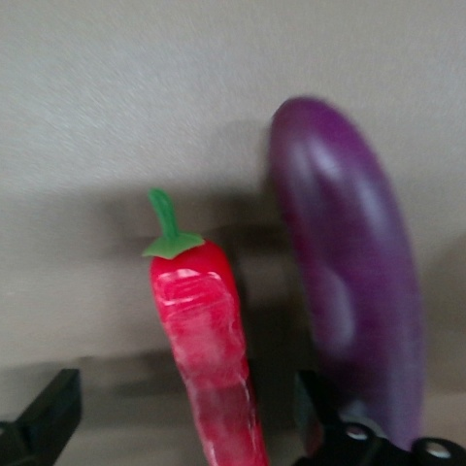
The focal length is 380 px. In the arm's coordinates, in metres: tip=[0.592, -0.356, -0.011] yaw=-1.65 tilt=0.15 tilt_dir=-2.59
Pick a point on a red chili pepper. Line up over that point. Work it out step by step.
Red chili pepper: pixel (205, 360)
Spot straight below the gripper: (189, 379)
Offset right in the image ~ 0.006 m
Offset up in the image ~ 0.020 m
Image right, in the arm's axes = (cos(yaw), sin(yaw)) = (cos(-1.65), sin(-1.65)) = (-0.079, -0.997)
Image up, in the arm's axes = (-sin(yaw), cos(yaw)) = (0.997, -0.079)
Move = offset right * image right + offset up * image up = 0.006 * (-0.079, -0.997) + 0.020 * (0.997, -0.079) = (0.019, -0.008) m
Goal = tip + move = (0.592, -0.356) + (0.019, -0.008) = (0.611, -0.364) m
Distance to move = sqrt(0.019**2 + (-0.008)**2) = 0.021 m
Already lined up (within 0.02 m)? 0.021 >= 0.02, so no
